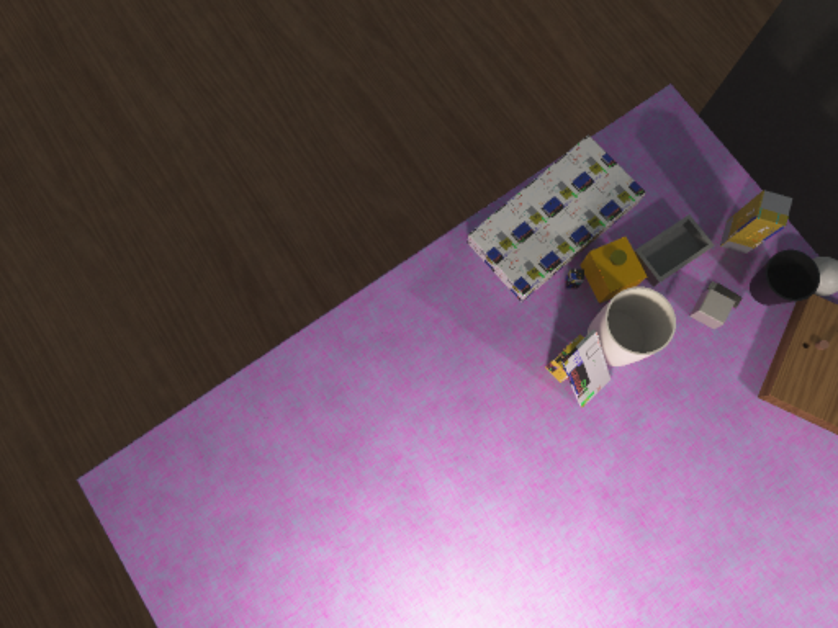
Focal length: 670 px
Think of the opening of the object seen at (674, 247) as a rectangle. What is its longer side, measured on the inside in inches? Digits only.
3.5
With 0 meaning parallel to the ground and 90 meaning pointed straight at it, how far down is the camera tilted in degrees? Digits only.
78
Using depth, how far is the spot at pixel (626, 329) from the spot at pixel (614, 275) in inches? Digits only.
3.8
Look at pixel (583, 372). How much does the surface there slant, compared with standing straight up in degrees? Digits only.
27
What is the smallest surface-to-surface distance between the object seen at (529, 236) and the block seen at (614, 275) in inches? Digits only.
0.6
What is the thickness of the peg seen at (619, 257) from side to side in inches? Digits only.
0.9
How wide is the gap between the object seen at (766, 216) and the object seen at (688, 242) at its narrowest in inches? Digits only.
0.9
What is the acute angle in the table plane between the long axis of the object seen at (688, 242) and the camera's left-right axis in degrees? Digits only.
33
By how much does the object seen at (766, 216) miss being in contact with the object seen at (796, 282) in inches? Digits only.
0.9
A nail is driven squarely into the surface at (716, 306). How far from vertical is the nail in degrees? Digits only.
1
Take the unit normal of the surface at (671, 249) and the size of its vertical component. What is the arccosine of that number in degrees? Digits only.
0
